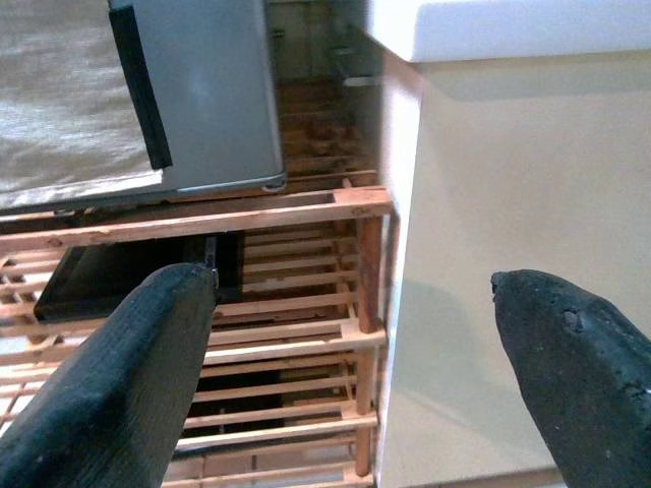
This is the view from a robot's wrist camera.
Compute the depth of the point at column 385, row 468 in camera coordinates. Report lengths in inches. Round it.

27 in

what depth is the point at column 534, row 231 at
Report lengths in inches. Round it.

15 in

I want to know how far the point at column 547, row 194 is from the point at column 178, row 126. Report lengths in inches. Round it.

12 in

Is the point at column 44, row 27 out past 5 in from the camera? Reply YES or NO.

YES

